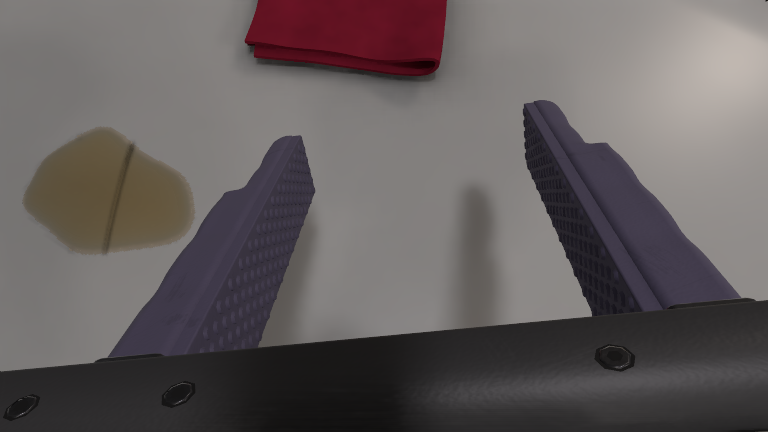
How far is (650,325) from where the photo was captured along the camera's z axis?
7.4 cm

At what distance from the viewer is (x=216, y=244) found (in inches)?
5.39

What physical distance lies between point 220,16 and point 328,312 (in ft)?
0.65

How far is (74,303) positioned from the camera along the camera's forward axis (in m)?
0.28

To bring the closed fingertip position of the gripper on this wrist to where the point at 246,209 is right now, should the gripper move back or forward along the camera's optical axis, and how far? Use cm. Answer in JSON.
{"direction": "back", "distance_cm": 5.4}

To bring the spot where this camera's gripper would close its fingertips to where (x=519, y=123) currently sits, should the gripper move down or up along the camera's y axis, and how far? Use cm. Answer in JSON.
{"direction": "up", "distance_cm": 2.8}

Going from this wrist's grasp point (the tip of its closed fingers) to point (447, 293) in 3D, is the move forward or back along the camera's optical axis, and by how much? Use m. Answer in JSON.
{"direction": "forward", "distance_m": 0.073}

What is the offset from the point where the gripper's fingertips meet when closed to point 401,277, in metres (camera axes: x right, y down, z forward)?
(-0.002, 0.056, 0.076)

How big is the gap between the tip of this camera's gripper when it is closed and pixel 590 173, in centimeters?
8.1

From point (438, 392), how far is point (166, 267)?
0.24m

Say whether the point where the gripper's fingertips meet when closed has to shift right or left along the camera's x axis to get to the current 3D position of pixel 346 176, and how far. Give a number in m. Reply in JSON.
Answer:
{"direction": "left", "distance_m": 0.032}

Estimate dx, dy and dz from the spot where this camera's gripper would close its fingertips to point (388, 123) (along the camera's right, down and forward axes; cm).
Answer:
(-0.9, -2.8, 10.9)

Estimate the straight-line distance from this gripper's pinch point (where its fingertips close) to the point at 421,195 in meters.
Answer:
0.09

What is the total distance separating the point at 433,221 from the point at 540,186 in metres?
0.12

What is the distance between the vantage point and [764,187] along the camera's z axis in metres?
0.30

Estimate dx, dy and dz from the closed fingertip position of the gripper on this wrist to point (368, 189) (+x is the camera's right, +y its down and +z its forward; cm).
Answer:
(-2.0, 1.1, 9.3)

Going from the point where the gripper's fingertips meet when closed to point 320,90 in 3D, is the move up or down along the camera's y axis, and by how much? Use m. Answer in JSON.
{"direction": "up", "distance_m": 0.048}

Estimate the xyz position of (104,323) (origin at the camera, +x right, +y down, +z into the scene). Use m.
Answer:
(-0.138, 0.053, 0.274)

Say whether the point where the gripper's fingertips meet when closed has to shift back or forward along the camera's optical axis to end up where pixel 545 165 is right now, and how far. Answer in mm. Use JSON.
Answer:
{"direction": "back", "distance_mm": 40}

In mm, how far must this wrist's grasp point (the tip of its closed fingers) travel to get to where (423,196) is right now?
94
